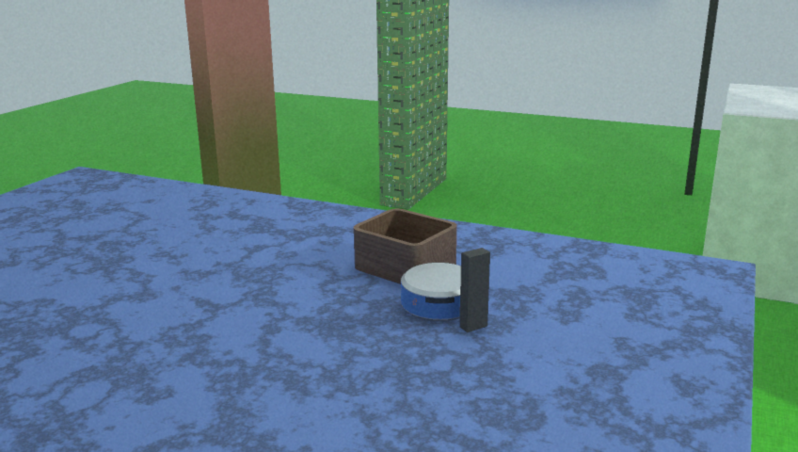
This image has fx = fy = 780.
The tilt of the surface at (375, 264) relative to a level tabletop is 90°.
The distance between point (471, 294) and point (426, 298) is 5.3cm.
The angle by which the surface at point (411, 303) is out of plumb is 0°.
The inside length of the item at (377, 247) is 9.2cm.
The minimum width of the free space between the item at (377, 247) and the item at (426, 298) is 0.9cm.
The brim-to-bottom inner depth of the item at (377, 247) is 4.7cm.
